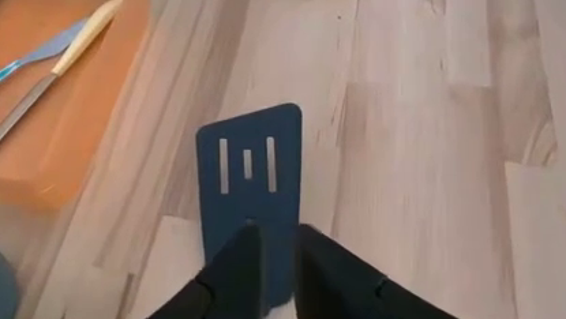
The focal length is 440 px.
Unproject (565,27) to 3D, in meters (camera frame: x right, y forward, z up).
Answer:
(0.285, 0.480, 0.134)

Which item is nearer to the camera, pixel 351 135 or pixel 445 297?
pixel 445 297

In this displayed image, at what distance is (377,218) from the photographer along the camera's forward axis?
359 mm

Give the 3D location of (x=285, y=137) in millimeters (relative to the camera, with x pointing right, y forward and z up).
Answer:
(1, 343, 17)

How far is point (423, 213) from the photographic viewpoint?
0.364 m

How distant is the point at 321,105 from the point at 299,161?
89mm

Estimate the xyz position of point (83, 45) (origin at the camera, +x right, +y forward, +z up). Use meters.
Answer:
(-0.196, 0.417, 0.112)

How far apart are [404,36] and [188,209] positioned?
0.279 meters

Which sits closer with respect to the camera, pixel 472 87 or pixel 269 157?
pixel 269 157

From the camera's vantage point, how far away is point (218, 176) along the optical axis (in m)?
0.344

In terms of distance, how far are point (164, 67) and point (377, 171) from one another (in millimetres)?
221

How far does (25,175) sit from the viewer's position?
35.4cm

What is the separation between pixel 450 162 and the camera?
0.390m

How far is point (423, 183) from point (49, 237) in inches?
12.03

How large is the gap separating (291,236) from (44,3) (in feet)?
1.207

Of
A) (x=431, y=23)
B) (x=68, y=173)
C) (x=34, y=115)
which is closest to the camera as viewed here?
(x=68, y=173)

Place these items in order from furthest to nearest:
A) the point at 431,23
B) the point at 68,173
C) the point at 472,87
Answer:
the point at 431,23 → the point at 472,87 → the point at 68,173

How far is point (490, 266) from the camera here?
346mm

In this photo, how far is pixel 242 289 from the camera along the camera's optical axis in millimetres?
70

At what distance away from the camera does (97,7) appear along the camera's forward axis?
45.3 centimetres

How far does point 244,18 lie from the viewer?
46.1 cm

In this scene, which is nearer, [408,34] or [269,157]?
[269,157]

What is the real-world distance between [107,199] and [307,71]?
0.719 feet
